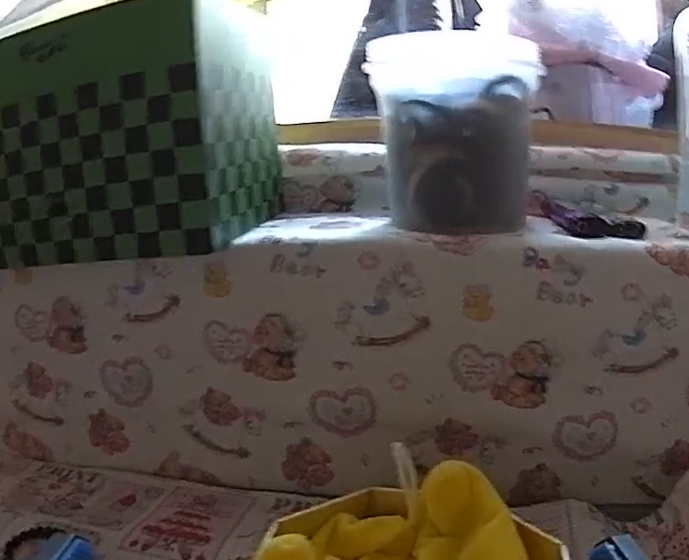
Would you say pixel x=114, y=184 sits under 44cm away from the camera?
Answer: Yes
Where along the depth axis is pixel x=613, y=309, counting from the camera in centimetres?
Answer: 26.3cm
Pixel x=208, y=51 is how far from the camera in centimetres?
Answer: 25.3cm
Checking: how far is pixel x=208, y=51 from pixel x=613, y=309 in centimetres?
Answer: 23.0cm
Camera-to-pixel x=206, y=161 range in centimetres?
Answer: 25.8cm
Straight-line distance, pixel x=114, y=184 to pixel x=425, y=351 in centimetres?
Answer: 17.5cm
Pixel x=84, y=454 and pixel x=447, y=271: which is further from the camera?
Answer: Pixel x=84, y=454
